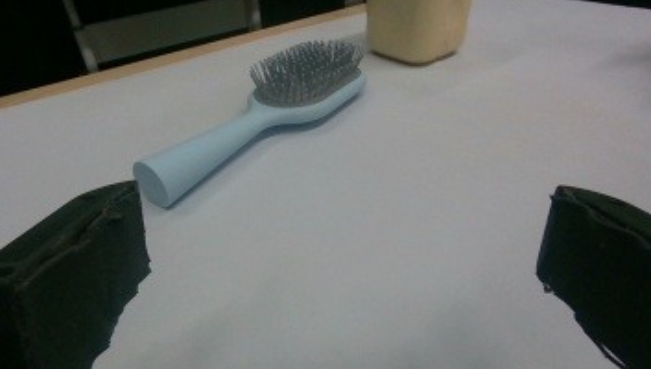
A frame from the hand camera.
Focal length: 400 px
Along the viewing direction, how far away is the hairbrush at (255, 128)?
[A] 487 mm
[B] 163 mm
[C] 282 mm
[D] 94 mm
C
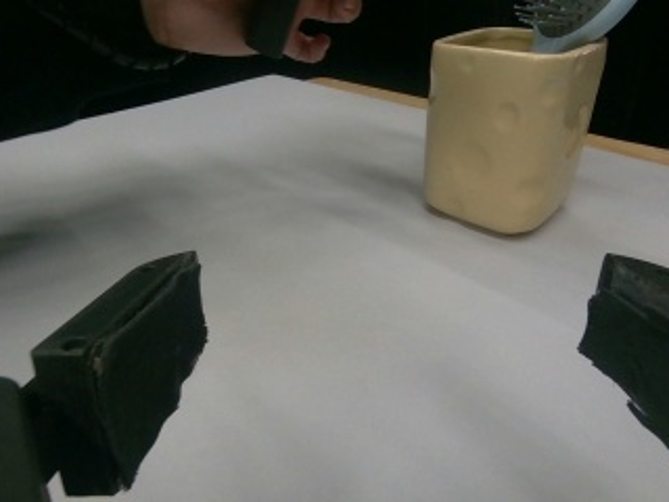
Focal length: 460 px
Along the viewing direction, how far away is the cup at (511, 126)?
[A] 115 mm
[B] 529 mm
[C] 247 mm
C
